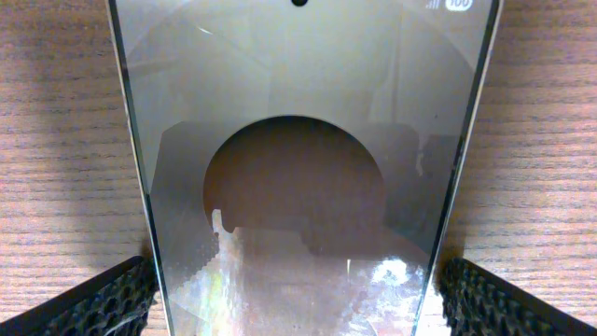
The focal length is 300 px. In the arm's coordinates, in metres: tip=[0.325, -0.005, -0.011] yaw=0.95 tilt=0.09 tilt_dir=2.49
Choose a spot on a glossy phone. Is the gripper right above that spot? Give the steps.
Glossy phone: at (299, 111)
Where the gripper would land: (297, 275)
Offset right in the picture ≈ 0.000 m
Offset up in the picture ≈ 0.053 m
Picture right, in the arm's axes = (cos(yaw), sin(yaw)) = (cos(0.95), sin(0.95)) = (0.582, 0.813)
Picture up, in the arm's axes = (-sin(yaw), cos(yaw)) = (-0.813, 0.582)
Move = offset right × picture right + offset up × picture up = 0.000 × (0.582, 0.813) + 0.053 × (-0.813, 0.582) = (-0.043, 0.031) m
Target = tip + move = (0.325, -0.005) + (-0.043, 0.031) = (0.282, 0.026) m
Length of the move = √((-0.043)² + 0.031²) = 0.053 m
Lined up (within 0.02 m)? 0.053 ≥ 0.02, so no
